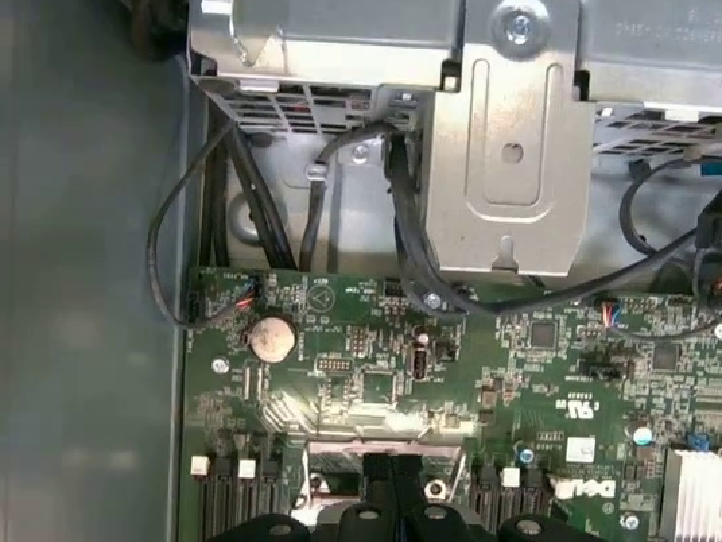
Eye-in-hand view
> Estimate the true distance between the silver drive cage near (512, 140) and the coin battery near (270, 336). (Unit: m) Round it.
It's about 0.13 m.
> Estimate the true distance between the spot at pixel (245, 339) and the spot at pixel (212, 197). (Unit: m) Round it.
It's about 0.07 m.
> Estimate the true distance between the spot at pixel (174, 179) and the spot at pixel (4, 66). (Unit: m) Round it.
It's about 0.11 m.
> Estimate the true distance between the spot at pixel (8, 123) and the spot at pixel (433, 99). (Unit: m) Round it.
It's about 0.11 m.
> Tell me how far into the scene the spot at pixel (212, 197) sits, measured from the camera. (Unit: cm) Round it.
It's 25 cm away.
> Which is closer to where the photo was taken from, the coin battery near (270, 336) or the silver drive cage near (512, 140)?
the silver drive cage
